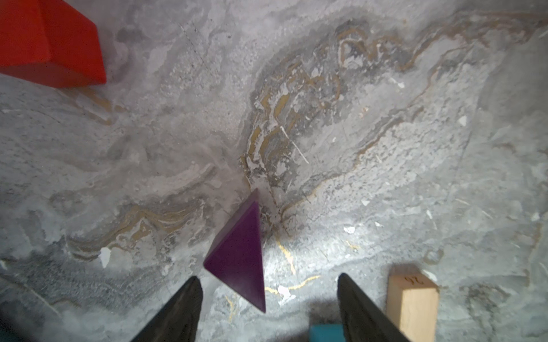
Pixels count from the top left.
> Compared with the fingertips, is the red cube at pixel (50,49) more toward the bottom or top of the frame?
top
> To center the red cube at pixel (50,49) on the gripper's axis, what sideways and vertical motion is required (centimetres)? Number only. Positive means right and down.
(-9.1, -9.6)
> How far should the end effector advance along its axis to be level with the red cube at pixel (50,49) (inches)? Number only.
1.2
